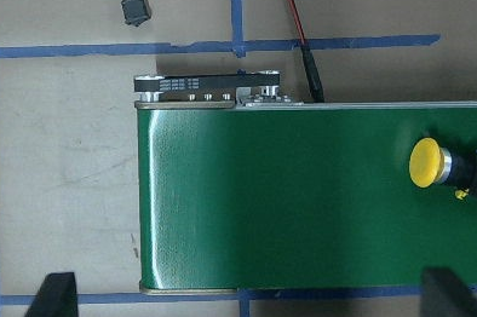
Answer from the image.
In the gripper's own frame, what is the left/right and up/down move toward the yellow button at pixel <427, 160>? 6.4 in right and 1.4 in down
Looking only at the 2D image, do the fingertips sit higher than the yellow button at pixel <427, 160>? no
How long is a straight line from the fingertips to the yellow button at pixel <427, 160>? 12.6 in
